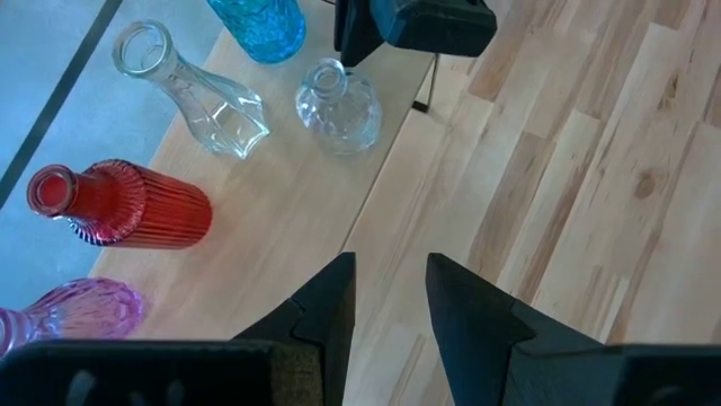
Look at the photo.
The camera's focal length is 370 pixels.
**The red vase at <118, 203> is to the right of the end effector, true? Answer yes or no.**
no

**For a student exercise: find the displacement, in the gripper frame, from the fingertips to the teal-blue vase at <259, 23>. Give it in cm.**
left: 9 centimeters, up: 9 centimeters, forward: 22 centimeters

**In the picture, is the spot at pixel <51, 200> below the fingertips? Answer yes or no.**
no

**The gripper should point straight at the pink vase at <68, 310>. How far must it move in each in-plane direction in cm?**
left: 21 centimeters, down: 10 centimeters

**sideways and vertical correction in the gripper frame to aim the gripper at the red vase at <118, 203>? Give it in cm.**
left: 17 centimeters, down: 2 centimeters

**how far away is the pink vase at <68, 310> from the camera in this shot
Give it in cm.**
25 centimeters

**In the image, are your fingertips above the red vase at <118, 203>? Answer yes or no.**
no

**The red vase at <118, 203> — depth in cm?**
23 centimeters

